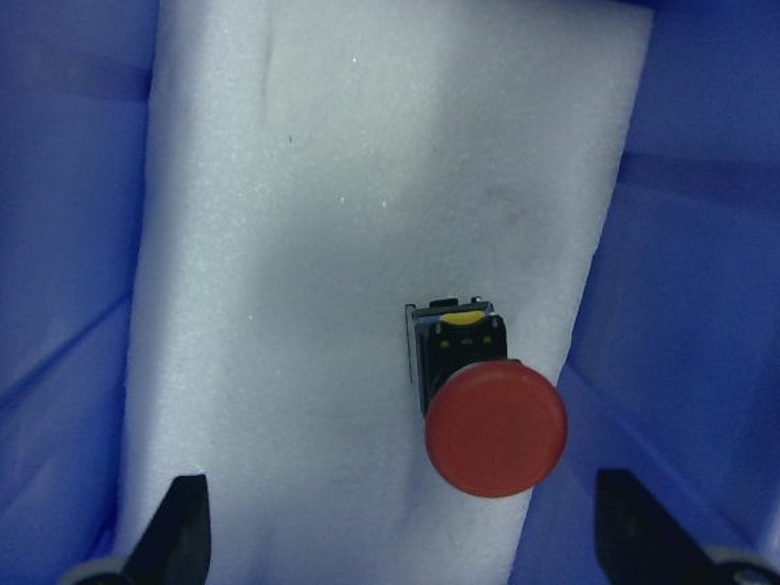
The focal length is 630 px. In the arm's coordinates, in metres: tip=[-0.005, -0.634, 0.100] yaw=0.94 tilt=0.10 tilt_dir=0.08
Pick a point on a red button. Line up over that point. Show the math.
Red button: pixel (497, 422)
Spot straight below the gripper: (367, 369)
Error right in the picture ≈ 0.027 m
Error up in the picture ≈ 0.014 m (measured in the arm's xy plane; from this camera angle, the point appears below the landing spot)
Picture right, in the arm's axes = (cos(yaw), sin(yaw)) = (cos(0.94), sin(0.94)) = (0.590, 0.808)
Picture up, in the arm's axes = (-sin(yaw), cos(yaw)) = (-0.808, 0.590)
Move = error right × picture right + error up × picture up = 0.027 × (0.590, 0.808) + 0.014 × (-0.808, 0.590) = (0.005, 0.030) m
Goal = tip + move = (-0.005, -0.634) + (0.005, 0.030) = (0.000, -0.604) m
Length of the move = √(0.005² + 0.030²) = 0.030 m
Lined up before the move (within 0.02 m)? 0.030 ≥ 0.02, so no
